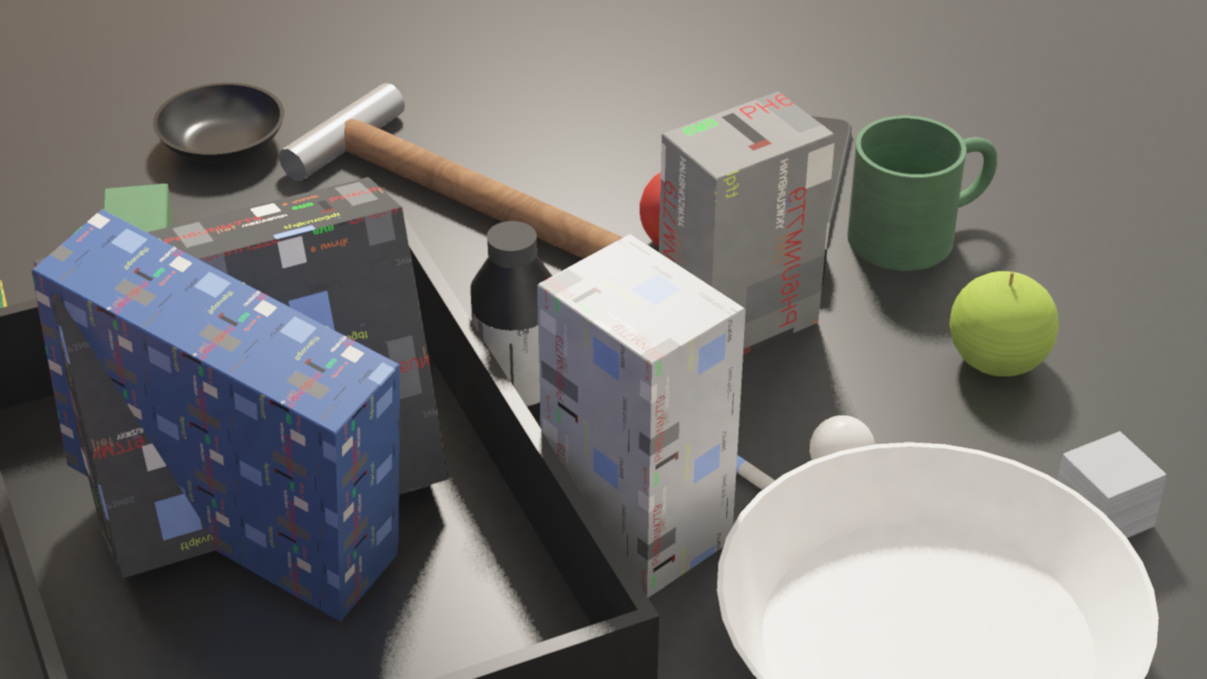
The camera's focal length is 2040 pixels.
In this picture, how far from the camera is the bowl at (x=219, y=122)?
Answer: Around 1.55 m.
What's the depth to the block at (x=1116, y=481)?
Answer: Around 1.19 m.
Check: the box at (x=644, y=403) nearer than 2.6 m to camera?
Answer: Yes.
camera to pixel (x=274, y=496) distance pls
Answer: Around 1.10 m.
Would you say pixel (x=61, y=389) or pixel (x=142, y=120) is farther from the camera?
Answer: Pixel (x=142, y=120).
